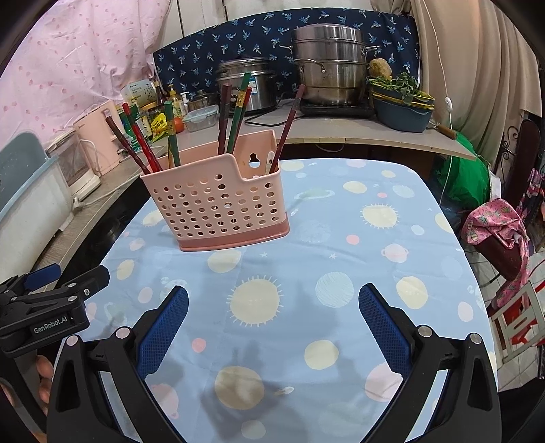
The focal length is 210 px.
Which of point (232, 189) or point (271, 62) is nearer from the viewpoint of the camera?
point (232, 189)

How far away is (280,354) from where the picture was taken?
0.642 ft

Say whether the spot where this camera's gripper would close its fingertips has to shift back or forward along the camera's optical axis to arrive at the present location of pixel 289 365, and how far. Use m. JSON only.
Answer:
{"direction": "forward", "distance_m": 0.056}

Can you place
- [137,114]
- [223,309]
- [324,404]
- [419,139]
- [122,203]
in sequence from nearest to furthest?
[324,404] < [223,309] < [419,139] < [122,203] < [137,114]

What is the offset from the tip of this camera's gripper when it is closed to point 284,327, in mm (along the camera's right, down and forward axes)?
(10, 73, 89)

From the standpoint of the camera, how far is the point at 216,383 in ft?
0.577

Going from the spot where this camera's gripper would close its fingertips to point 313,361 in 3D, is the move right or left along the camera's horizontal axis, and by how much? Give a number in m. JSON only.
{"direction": "right", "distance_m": 0.040}

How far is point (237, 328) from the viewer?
0.735 feet

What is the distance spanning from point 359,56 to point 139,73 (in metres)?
1.123

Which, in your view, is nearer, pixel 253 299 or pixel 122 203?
pixel 253 299

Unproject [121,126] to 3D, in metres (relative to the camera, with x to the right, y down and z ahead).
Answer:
(-0.538, -0.360, 0.535)

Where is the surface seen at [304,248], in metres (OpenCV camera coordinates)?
(0.043, 0.027, 0.295)

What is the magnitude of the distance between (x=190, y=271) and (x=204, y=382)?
166 millimetres

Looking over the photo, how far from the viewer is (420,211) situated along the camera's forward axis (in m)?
0.316

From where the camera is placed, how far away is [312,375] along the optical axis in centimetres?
17.3

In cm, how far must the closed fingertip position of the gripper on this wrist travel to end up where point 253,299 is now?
13.3

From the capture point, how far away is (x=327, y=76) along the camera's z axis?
559mm

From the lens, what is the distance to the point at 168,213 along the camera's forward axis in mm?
283

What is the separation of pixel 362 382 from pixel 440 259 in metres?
0.211

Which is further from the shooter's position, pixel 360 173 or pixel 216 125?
pixel 216 125

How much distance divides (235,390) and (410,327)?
19.3 centimetres

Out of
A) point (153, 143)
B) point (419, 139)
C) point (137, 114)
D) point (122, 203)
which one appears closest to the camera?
point (419, 139)

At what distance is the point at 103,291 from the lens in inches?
11.02

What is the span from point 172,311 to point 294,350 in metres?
0.162

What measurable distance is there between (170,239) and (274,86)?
2.549ft

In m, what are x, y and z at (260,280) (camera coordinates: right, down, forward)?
(-0.018, 0.066, 0.268)

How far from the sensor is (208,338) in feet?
0.712
